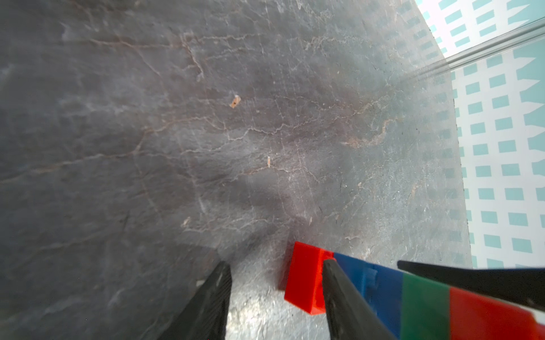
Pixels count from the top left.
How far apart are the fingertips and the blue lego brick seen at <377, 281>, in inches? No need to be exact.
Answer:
roughly 2 in
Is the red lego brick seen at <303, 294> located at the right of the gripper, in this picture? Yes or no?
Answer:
Yes.
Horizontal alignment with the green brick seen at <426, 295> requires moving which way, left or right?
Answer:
Going by the photo, right.
